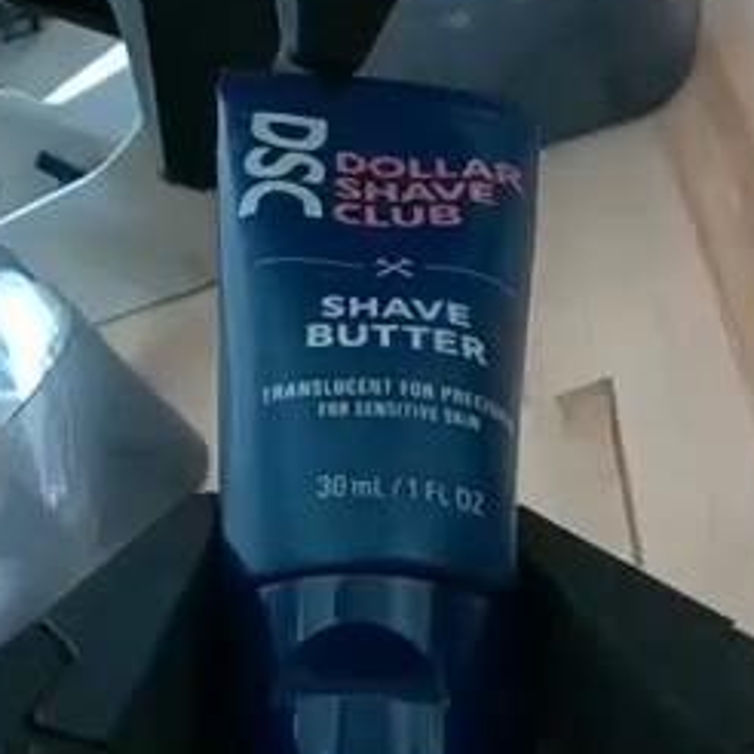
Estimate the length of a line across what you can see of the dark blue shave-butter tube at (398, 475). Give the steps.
Real span ≈ 2.7 cm
Edges: (223, 473), (514, 477)
Span in pixels = √((514 - 223)² + (477 - 473)²) = 291 px
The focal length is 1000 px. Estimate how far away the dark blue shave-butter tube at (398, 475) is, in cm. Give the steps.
Distance from the camera = focal length × real span / span in pixels = 1000 × 2.7 / 291 = 9.3 cm
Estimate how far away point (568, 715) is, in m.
0.082
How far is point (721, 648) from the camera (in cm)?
7.1
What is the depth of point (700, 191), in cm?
30.1
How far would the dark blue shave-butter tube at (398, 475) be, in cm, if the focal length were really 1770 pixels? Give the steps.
Distance from the camera = focal length × real span / span in pixels = 1770 × 2.7 / 291 = 16.4 cm
